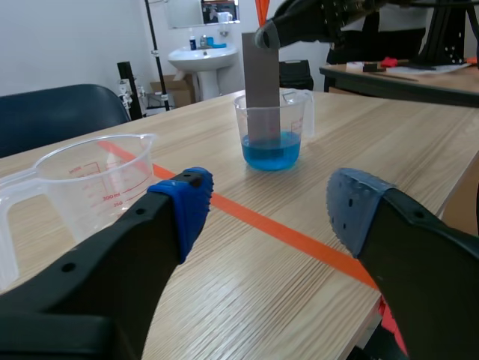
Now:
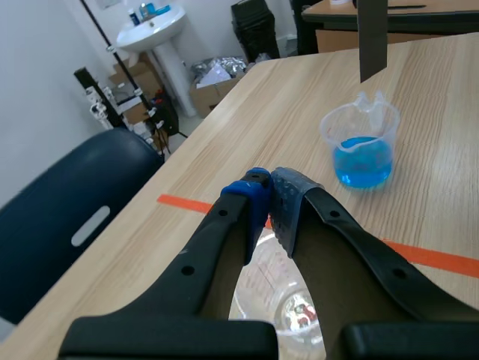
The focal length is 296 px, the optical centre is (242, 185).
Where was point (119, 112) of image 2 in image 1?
[143, 112]
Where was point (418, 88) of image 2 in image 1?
[368, 125]
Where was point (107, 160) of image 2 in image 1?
[81, 109]
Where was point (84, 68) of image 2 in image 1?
[128, 62]
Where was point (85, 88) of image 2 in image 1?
[122, 78]
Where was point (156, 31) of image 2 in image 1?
[206, 57]
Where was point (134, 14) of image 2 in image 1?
[194, 40]
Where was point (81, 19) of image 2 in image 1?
[148, 29]
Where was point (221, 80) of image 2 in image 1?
hidden
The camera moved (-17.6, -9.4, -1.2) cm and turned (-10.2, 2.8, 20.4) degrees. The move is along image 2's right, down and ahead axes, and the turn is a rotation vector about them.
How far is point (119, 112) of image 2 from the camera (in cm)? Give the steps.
In image 1: (143, 112)
Lens distortion: small
Corrected for the turn = (143, 112) rotated by (10.2, -2.8, -20.4) degrees = (91, 98)
Parallax in x = 91 − 119 = -28 px
Pixels from centre = 91 − 242 = -151 px
Depth = (focal length × move right − pixels from centre × move ahead) / parallax = (296 × (-17.6) − (-151) × (-1.2)) / (-28) = (-5209.6 − 181.2) / (-28) = -5390.8 / (-28) = 192.5 cm
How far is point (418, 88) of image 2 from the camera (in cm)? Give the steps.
In image 1: (368, 125)
Lens distortion: small
Corrected for the turn = (368, 125) rotated by (10.2, -2.8, -20.4) degrees = (320, 29)
Parallax in x = 320 − 418 = -98 px
Pixels from centre = 320 − 242 = 78 px
Depth = (focal length × move right − pixels from centre × move ahead) / parallax = (296 × (-17.6) − 78 × (-1.2)) / (-98) = (-5209.6 − (-93.6)) / (-98) = -5116 / (-98) = 52.2 cm
